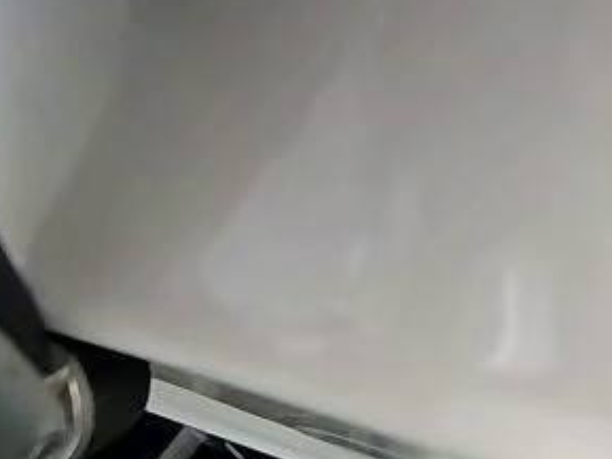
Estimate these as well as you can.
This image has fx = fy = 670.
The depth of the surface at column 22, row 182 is 8.1 cm.
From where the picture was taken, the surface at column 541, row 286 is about 7.0 cm away.
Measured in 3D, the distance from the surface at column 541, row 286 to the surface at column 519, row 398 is 1.3 cm.
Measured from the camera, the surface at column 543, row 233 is 6.9 cm away.
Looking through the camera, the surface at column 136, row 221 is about 8.1 cm away.
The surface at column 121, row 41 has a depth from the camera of 7.3 cm.
